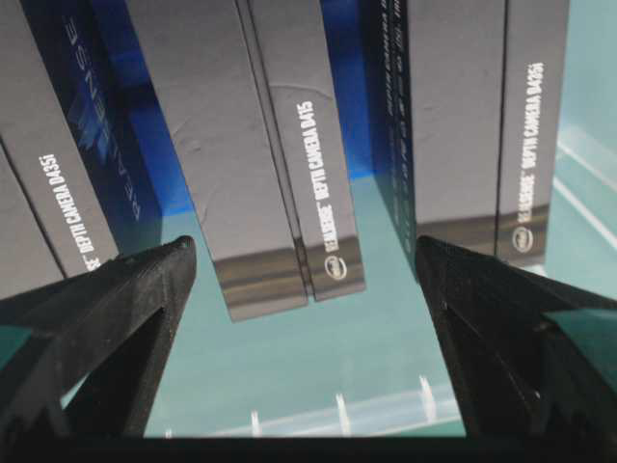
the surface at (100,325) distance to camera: 11.1 centimetres
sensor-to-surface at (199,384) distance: 23.1 centimetres
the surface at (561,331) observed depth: 9.3 centimetres
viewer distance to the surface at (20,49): 17.7 centimetres
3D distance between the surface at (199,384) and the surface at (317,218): 7.7 centimetres
